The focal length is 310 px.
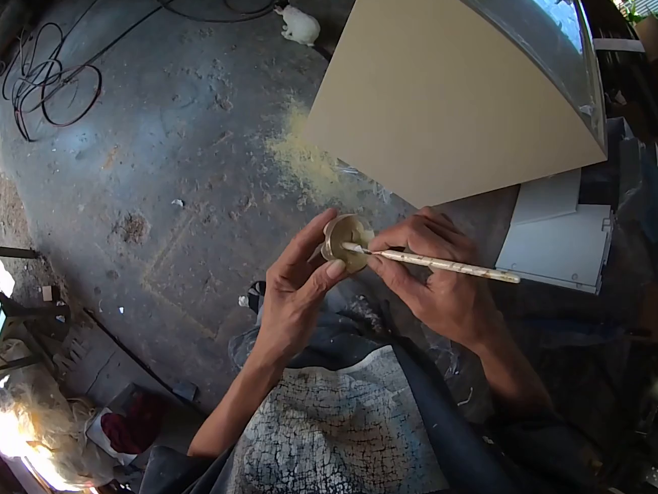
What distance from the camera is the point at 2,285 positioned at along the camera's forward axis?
3.740 ft

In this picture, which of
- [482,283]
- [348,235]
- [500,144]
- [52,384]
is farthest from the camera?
[500,144]

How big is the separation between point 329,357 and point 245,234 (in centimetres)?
100.4

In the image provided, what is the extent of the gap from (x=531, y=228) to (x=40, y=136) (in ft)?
9.156

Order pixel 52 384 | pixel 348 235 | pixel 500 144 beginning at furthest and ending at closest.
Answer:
1. pixel 500 144
2. pixel 52 384
3. pixel 348 235

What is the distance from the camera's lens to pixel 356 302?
0.581 meters

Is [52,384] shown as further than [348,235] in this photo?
Yes

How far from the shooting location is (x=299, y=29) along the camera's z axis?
1.353 meters

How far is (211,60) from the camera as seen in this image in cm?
133.9

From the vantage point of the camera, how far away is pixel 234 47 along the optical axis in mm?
1361

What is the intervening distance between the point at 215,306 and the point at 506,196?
1798 mm

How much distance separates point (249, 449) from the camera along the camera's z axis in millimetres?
237

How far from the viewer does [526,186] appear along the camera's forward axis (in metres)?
1.514

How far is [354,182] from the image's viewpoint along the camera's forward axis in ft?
4.765

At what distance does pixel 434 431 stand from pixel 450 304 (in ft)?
0.432

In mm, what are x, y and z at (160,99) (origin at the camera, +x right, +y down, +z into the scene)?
(-814, -744, 1247)

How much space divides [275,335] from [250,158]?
118.7 centimetres

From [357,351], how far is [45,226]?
166.2 centimetres

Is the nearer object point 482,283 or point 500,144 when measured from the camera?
point 482,283

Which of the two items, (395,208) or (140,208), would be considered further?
(395,208)

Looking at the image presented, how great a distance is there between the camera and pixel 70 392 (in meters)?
1.065

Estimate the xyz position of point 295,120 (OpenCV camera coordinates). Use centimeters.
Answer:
(-14.6, -60.8, 140.3)

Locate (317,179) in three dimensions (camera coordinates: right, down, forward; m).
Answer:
(-0.051, -0.312, 1.420)
